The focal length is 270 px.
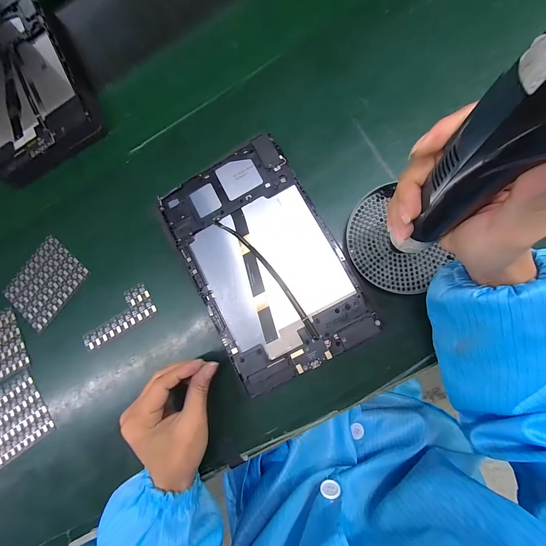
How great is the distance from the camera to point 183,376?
255 millimetres

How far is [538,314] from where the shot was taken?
0.175 m

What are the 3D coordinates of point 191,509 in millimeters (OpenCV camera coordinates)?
(-72, 211, 242)

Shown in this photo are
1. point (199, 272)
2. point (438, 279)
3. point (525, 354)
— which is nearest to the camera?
point (525, 354)

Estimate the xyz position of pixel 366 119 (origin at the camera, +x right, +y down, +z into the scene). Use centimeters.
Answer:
(10.5, -17.3, 30.6)

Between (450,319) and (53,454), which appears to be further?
(53,454)

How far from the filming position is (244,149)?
302 mm

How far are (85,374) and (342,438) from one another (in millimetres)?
324

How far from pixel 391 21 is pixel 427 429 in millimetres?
490

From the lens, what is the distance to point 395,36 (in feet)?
1.001

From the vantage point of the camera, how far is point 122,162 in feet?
1.158

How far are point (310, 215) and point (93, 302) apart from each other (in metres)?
0.281

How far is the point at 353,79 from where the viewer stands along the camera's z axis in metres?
0.311

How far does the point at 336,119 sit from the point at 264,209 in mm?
138

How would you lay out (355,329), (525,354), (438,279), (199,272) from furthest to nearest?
(199,272) > (355,329) > (438,279) > (525,354)

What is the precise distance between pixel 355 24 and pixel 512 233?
0.326 meters

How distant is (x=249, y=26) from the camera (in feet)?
1.163

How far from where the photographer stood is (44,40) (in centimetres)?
38.0

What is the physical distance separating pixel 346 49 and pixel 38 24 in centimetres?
42.9

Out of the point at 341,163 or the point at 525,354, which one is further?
the point at 341,163

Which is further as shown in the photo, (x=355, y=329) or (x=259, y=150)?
(x=259, y=150)

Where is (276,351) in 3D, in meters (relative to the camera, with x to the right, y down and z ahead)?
(0.004, 0.080, 0.275)

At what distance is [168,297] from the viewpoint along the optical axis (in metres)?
0.382
